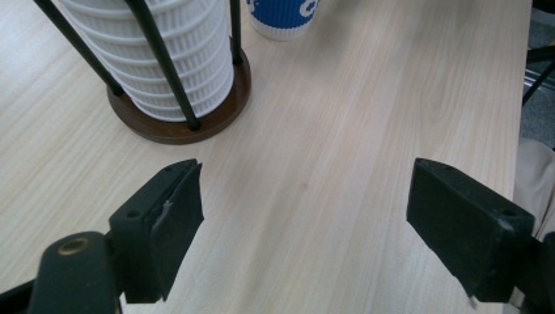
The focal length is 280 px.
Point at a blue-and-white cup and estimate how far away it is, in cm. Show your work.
Location: (282, 16)
Edge pixels: (251, 20), (310, 20)
Apparent span = 310 − 251 = 59 px
Physical span ≈ 5.0 cm
Depth = focal length × physical span ÷ apparent span = 280 × 5.0 ÷ 59 = 23.7 cm
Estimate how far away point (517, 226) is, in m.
0.062
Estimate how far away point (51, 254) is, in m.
0.058
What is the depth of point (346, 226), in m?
0.196
